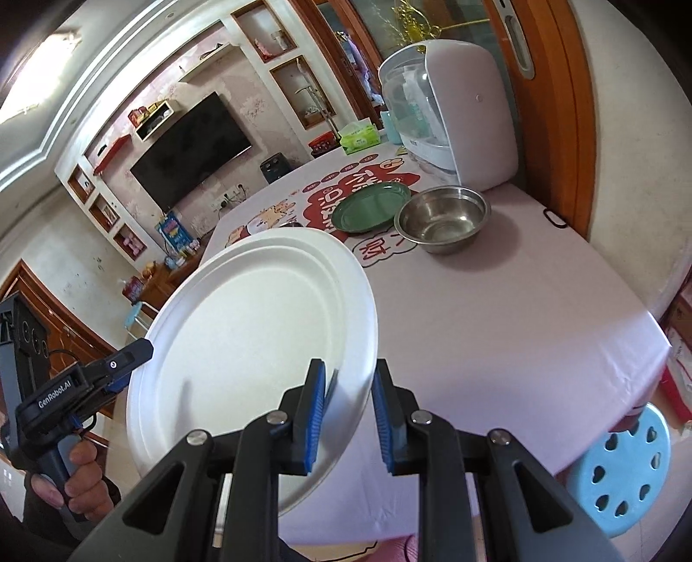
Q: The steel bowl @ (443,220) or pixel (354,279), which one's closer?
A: pixel (354,279)
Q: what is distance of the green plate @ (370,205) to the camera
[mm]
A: 539
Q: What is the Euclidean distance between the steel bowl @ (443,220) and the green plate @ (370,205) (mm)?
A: 185
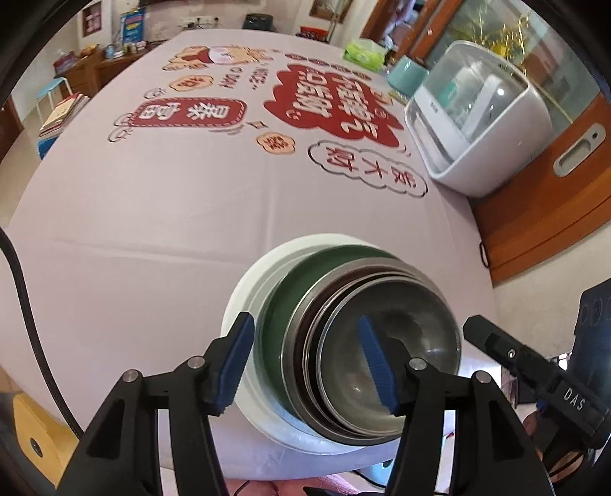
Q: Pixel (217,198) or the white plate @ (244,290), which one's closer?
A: white plate @ (244,290)
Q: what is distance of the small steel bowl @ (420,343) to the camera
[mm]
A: 144
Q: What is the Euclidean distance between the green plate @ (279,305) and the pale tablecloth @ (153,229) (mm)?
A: 162
